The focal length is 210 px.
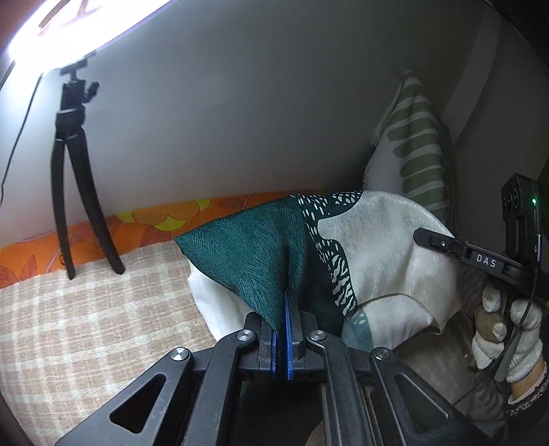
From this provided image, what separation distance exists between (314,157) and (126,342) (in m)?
0.378

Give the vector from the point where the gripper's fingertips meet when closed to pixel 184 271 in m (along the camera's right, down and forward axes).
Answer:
(-0.105, 0.009, 0.092)

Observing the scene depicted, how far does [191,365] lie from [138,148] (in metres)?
0.219

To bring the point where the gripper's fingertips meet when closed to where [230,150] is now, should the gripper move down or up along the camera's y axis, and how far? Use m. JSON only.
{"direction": "up", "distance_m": 0.142}

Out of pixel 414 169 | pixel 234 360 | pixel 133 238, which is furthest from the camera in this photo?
pixel 414 169

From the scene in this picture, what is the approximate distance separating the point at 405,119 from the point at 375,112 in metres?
0.073

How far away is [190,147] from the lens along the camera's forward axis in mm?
218

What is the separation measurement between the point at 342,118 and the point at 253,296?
33.1cm

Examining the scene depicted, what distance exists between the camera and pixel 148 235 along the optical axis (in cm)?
23.8

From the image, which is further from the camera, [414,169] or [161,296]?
[414,169]

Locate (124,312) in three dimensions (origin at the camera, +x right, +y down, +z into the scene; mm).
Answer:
(-154, 81, 162)

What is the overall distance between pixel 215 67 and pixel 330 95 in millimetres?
182

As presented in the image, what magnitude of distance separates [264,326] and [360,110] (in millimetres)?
379

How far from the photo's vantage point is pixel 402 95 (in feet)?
1.035

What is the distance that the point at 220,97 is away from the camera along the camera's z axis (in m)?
0.192

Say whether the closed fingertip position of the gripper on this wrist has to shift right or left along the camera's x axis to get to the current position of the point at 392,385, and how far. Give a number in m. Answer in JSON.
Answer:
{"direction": "right", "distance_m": 0.038}

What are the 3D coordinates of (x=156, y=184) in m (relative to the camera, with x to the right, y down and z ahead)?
(-0.148, -0.060, 0.226)

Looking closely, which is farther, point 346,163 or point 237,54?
point 346,163

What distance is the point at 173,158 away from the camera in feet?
0.708

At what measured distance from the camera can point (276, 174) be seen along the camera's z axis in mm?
331

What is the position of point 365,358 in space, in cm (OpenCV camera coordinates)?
(3.6, 4.9, 6.6)

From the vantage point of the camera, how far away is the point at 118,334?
0.144m

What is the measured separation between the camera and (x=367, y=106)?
309 millimetres

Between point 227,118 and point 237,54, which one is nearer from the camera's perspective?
point 237,54

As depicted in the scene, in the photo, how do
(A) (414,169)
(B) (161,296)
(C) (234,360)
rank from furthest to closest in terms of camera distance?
1. (A) (414,169)
2. (B) (161,296)
3. (C) (234,360)

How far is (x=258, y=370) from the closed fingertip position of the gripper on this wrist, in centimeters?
6.9

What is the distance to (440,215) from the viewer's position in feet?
1.134
